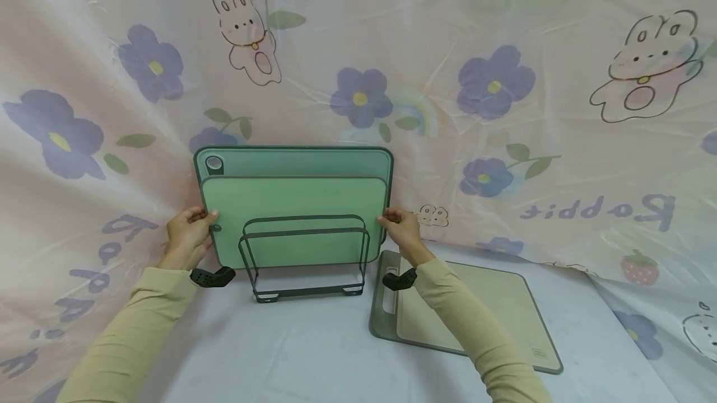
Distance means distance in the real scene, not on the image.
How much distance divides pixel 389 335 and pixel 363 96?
1.682 ft

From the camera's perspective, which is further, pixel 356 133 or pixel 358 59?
pixel 356 133

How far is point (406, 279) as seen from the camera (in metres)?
0.44

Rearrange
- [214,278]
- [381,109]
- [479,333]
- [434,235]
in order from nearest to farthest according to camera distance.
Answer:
[479,333] → [214,278] → [381,109] → [434,235]

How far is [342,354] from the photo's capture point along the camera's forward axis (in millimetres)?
487

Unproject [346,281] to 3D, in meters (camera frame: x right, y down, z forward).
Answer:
(-0.023, 0.205, 0.601)

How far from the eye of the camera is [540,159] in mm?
495

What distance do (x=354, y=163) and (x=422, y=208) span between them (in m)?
0.21

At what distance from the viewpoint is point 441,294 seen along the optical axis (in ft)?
1.26

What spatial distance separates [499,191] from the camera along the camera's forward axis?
0.55 metres

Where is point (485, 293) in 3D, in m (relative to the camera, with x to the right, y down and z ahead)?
(0.296, 0.238, 0.601)

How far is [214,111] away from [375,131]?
0.34 metres

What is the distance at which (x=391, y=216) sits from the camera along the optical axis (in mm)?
564

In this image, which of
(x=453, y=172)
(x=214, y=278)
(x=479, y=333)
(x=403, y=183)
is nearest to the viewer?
(x=479, y=333)

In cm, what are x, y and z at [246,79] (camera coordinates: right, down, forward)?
(-21.1, -25.8, 50.2)

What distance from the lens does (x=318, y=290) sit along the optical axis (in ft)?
1.91

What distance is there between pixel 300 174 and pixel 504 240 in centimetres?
53.0

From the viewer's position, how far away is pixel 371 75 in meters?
0.45

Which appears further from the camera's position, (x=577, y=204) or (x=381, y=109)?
(x=577, y=204)

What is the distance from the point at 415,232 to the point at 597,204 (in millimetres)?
403

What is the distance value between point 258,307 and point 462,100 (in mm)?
596

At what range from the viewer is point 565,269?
0.70 metres

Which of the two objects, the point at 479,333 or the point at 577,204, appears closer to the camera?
the point at 479,333
